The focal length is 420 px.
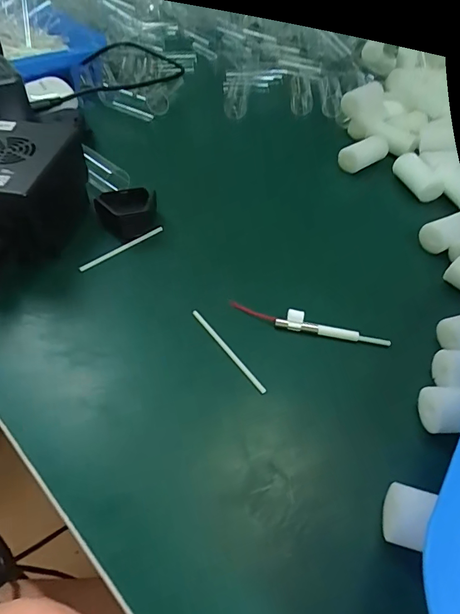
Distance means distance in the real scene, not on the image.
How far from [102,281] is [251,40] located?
0.413 metres

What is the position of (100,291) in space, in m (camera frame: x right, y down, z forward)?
(-0.080, -0.010, 0.262)

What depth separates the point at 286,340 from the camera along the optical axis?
0.764ft

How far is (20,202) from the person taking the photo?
0.219 m

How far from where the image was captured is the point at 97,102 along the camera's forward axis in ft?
1.282

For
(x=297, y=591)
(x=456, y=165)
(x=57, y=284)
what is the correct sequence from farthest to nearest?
(x=456, y=165), (x=57, y=284), (x=297, y=591)

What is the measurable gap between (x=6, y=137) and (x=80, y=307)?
0.361 ft

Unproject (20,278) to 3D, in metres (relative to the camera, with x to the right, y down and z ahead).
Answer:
(-0.115, -0.015, 0.231)

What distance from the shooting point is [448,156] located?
0.342 metres

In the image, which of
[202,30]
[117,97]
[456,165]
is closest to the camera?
[456,165]

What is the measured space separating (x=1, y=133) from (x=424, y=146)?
0.313m

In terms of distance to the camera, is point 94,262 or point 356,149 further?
point 356,149

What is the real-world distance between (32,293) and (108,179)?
0.104 metres

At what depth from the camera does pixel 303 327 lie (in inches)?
8.92

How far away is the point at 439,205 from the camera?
32.5 cm

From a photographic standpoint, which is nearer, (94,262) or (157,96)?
(94,262)

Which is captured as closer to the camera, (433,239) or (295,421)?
(295,421)

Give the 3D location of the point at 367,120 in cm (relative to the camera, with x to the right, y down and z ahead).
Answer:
(11.9, -16.2, 36.5)

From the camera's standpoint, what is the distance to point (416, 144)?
13.82 inches

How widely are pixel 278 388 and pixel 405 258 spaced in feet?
0.461

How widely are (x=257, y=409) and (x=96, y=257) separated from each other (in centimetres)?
13.2

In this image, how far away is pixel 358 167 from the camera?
0.343 meters

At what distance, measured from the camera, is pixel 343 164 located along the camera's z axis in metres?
0.343
